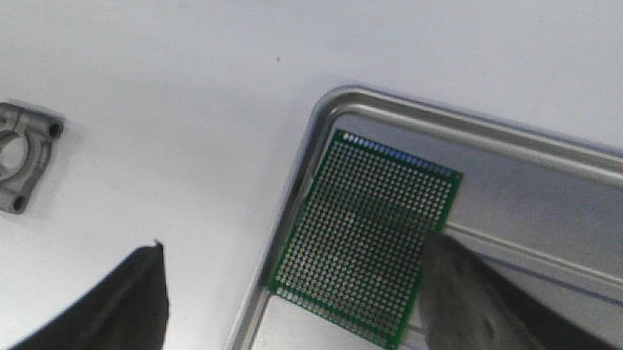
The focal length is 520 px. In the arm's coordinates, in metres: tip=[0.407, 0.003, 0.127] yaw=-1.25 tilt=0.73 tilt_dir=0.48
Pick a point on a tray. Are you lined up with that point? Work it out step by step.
Tray: at (537, 207)
Spot straight below the gripper: (334, 303)
Gap right in the image: about 0.087 m
Gap up in the image: about 0.036 m
Image right, in the arm's axes = (cos(yaw), sin(yaw)) = (cos(-1.25), sin(-1.25)) = (0.315, -0.949)
Image up, in the arm's axes = (-sin(yaw), cos(yaw)) = (0.949, 0.315)
Move = gap right * image right + gap up * image up = 0.087 * (0.315, -0.949) + 0.036 * (0.949, 0.315) = (0.062, -0.071) m
New position = tip + move = (0.407, 0.003) + (0.062, -0.071) = (0.469, -0.068) m
Length of the move = sqrt(0.062^2 + (-0.071)^2) = 0.094 m
Lined up (within 0.02 m)? 0.094 >= 0.02, so no
